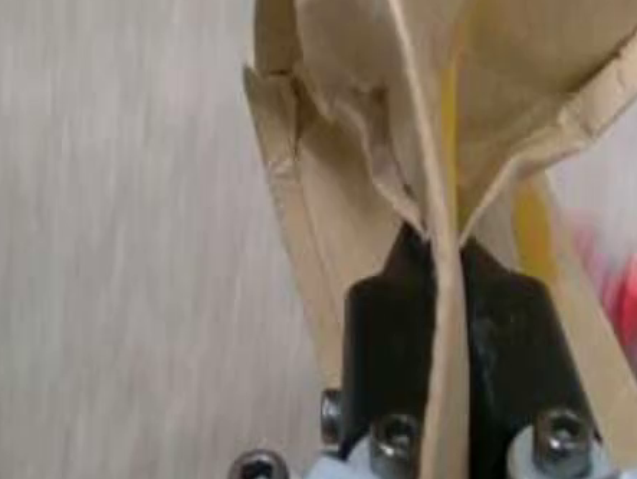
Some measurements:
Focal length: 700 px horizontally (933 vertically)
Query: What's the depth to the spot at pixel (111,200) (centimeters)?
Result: About 23.9 centimeters
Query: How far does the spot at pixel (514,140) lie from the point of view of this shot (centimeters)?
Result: About 13.8 centimeters
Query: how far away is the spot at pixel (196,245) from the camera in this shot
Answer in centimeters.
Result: About 24.3 centimeters
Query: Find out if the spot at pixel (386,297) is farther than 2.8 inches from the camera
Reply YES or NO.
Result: YES
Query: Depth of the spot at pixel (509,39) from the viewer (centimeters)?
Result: About 13.2 centimeters
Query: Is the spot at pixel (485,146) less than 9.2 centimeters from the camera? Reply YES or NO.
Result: NO
